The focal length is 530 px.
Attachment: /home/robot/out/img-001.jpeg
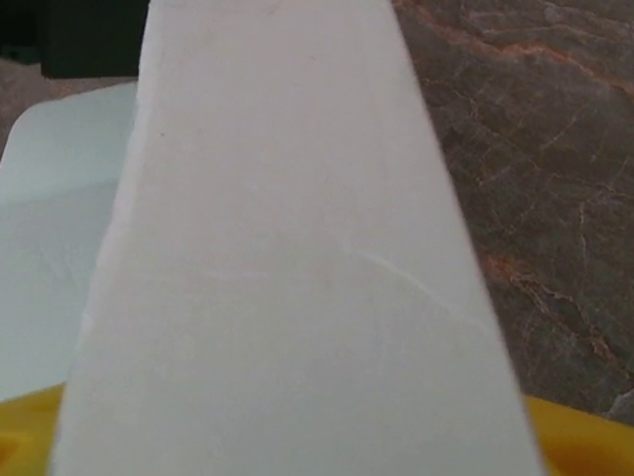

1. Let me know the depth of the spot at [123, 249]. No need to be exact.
Estimated at 60 millimetres.
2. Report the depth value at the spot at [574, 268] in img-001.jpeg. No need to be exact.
The spot at [574, 268] in img-001.jpeg sits about 218 millimetres away.
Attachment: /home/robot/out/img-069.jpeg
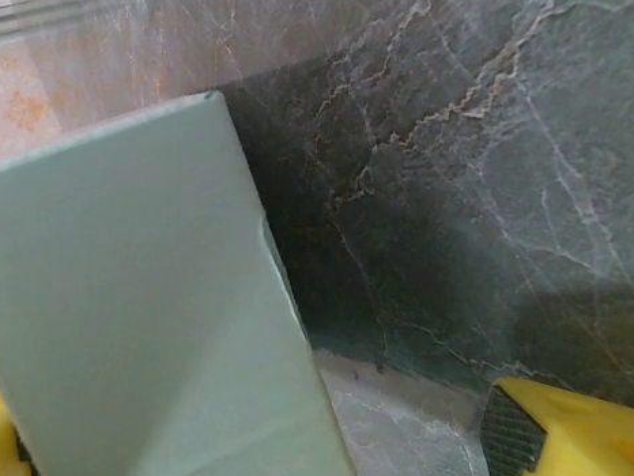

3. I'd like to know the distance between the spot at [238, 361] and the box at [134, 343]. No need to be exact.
Straight line: 17 millimetres.
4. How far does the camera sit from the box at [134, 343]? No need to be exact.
77 millimetres from the camera.
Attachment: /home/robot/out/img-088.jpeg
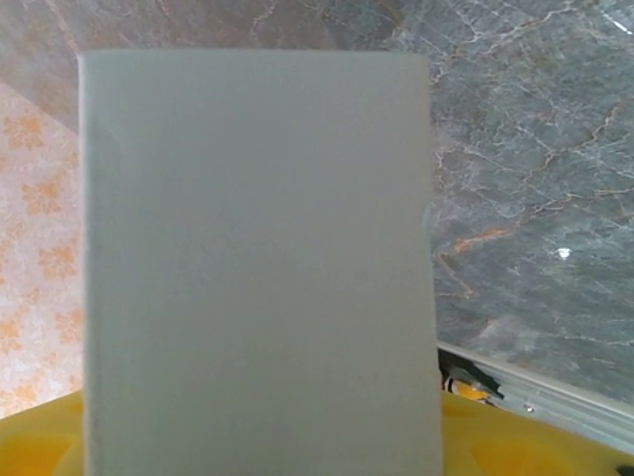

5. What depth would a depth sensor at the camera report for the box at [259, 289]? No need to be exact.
About 61 millimetres from the camera.
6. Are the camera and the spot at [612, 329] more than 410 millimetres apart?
no
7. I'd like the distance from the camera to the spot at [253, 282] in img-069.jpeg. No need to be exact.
Looks like 84 millimetres.
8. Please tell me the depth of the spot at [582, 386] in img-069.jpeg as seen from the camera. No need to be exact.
Estimated at 94 millimetres.
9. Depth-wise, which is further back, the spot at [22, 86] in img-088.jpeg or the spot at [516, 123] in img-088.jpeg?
That would be the spot at [22, 86] in img-088.jpeg.
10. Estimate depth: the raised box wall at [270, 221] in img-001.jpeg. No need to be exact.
Depth: 59 millimetres.
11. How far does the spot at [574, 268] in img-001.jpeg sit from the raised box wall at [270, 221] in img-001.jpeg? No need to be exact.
Best guess: 192 millimetres.
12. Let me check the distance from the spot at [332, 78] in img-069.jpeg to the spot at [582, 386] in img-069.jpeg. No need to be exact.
Around 76 millimetres, point to point.
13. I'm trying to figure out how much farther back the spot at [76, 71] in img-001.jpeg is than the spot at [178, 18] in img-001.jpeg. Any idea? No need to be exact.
It's 66 millimetres deeper.
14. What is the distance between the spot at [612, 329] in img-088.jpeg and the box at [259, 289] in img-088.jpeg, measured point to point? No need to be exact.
~236 millimetres
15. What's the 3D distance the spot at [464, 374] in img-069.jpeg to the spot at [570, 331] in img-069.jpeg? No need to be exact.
~35 millimetres
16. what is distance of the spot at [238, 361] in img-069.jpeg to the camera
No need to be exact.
About 84 millimetres from the camera.
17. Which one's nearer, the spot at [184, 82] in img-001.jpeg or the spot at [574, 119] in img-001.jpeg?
It's the spot at [184, 82] in img-001.jpeg.
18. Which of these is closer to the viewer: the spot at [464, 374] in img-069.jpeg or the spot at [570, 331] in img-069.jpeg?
The spot at [570, 331] in img-069.jpeg is closer to the camera.
